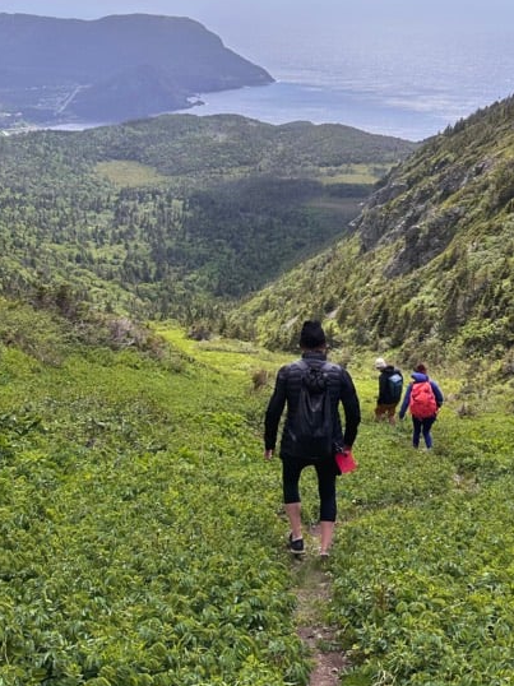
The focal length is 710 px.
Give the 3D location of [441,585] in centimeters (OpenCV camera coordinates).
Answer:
(290, 375, 1138)

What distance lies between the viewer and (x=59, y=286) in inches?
1797

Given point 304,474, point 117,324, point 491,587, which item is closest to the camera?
point 491,587

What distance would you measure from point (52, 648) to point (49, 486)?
22.7 ft

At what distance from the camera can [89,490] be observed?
15525 millimetres

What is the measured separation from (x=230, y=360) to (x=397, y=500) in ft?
145

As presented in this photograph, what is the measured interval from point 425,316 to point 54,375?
153 ft

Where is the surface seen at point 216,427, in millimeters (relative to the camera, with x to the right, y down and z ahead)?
(-1361, 2853, 25104)

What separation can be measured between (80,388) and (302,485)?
463 inches

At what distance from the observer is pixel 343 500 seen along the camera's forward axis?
730 inches

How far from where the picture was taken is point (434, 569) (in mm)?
12261

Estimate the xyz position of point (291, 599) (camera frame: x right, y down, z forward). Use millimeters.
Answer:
(563, 3961, 11561)

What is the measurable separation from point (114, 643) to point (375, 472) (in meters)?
13.4

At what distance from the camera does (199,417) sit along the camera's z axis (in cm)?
2611

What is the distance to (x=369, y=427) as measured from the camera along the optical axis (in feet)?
96.2

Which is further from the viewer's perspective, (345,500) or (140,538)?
(345,500)

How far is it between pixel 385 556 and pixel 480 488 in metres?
7.91

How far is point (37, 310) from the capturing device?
4304cm

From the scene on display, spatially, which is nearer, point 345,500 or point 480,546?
point 480,546

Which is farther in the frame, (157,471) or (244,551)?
(157,471)

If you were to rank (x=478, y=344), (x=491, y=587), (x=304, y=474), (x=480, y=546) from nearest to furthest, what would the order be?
(x=491, y=587) → (x=480, y=546) → (x=304, y=474) → (x=478, y=344)

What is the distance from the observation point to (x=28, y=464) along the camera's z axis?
52.9 feet

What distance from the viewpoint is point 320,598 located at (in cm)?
1237
